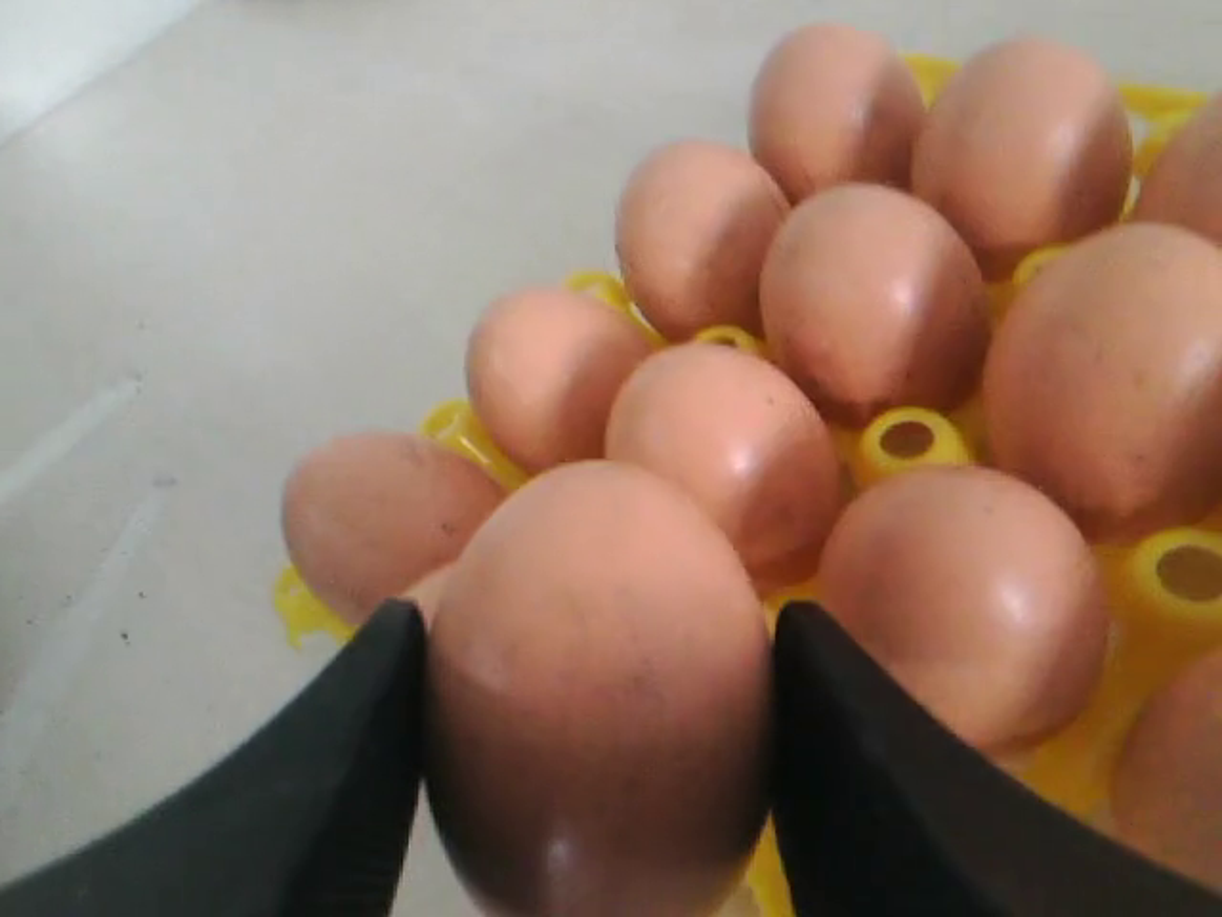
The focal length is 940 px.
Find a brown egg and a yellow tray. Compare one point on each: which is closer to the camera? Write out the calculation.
Brown egg: pixel (600, 654), depth: about 9.4 cm
Yellow tray: pixel (1165, 581), depth: about 13.8 cm
Comparison: 9.4 < 13.8
Closer to the camera: brown egg
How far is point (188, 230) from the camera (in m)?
0.460
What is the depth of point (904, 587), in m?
0.127
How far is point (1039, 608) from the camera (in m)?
0.124
